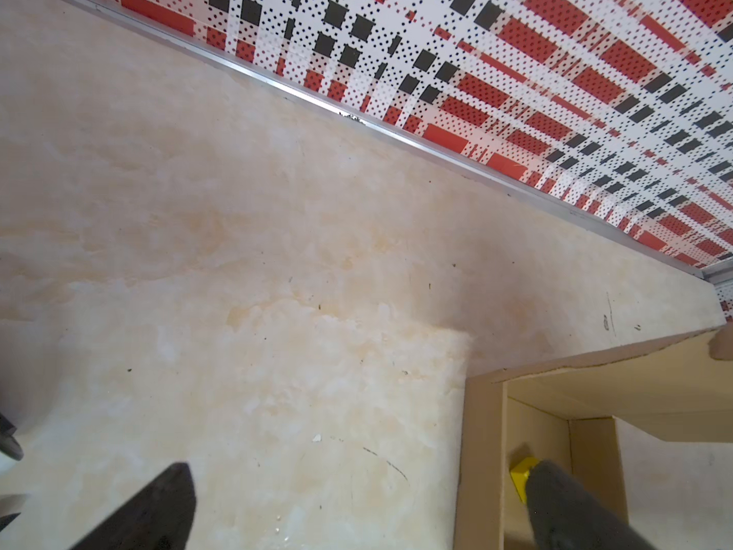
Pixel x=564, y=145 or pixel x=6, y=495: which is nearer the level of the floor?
pixel x=6, y=495
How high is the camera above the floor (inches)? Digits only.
11.3
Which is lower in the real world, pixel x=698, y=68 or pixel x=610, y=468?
pixel x=610, y=468
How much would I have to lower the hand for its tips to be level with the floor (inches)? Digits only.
7.5
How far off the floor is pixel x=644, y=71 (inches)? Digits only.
6.6
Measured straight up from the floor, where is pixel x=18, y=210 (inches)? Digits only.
0.0
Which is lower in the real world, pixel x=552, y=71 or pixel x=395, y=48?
pixel x=395, y=48
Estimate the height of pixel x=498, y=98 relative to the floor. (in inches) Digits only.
2.6
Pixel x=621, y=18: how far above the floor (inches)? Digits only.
7.5
